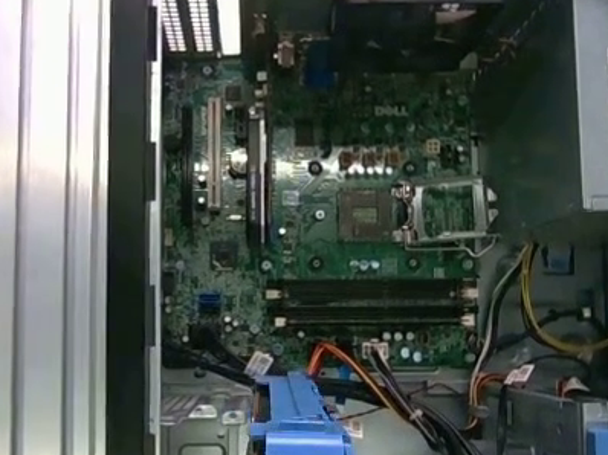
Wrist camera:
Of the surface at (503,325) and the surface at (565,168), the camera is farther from the surface at (503,325).
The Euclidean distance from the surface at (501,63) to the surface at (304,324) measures 23.9 centimeters.
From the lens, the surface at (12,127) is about 49.2 centimeters away.
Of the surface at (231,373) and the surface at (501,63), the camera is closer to the surface at (231,373).
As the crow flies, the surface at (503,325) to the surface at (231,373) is 22.5 centimeters.
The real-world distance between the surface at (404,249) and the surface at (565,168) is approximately 14.4 centimeters.
